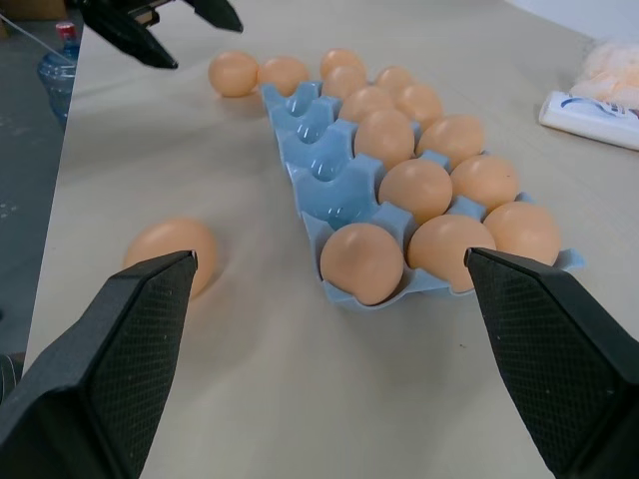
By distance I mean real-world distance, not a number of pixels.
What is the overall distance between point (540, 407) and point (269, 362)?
129 mm

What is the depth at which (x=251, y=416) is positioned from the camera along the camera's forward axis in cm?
16.3

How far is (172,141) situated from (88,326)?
0.930ft

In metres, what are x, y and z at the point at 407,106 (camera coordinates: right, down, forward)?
(0.074, -0.104, 0.308)

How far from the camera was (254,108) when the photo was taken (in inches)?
14.71

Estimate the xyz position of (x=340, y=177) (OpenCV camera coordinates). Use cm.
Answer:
(1.8, -4.0, 25.4)

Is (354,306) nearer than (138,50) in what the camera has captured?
Yes

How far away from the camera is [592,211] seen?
0.956 feet

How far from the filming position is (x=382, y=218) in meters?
0.223

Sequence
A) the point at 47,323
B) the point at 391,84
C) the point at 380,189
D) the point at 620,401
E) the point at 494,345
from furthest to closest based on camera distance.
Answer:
the point at 391,84 → the point at 380,189 → the point at 47,323 → the point at 494,345 → the point at 620,401

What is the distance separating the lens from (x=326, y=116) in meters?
0.311

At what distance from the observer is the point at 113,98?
1.189ft

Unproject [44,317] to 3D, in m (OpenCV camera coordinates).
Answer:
(-0.133, 0.039, 0.194)

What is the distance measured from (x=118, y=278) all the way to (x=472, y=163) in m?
0.237

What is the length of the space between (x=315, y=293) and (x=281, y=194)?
0.305 ft

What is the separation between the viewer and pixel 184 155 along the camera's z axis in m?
0.306

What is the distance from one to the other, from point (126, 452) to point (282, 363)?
0.121 meters

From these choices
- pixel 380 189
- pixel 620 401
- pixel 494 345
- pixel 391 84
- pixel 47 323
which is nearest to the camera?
pixel 620 401

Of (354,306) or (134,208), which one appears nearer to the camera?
(354,306)

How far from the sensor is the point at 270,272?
0.224 metres

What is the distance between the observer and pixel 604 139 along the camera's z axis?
376mm

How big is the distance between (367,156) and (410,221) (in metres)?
0.061

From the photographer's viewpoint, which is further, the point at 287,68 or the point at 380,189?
the point at 287,68
